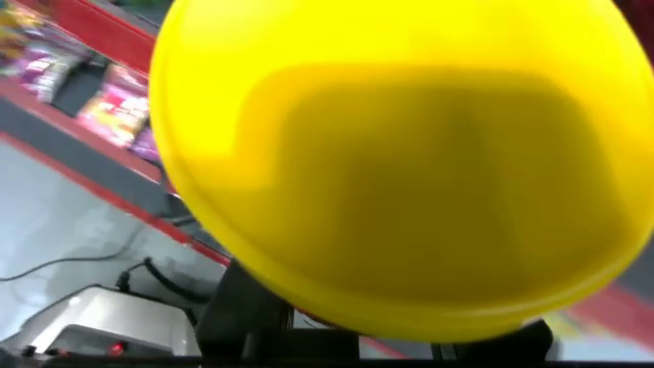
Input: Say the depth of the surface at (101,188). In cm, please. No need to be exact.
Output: 104 cm
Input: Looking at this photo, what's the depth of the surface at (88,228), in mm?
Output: 1043 mm
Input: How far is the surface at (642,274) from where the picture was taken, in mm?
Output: 283 mm
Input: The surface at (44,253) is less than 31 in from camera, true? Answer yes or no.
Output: no
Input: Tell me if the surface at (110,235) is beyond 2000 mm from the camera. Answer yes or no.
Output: no
